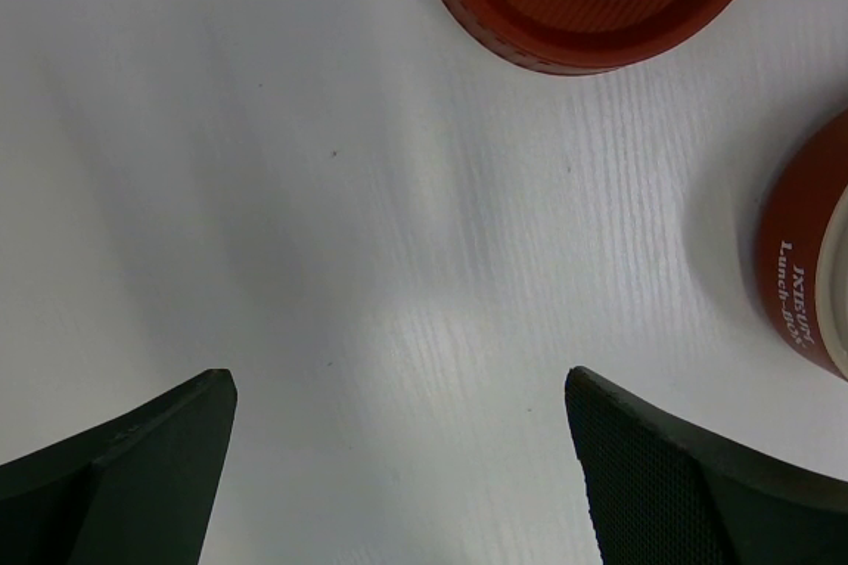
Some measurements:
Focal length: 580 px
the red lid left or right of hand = right
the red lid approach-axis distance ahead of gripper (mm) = 111
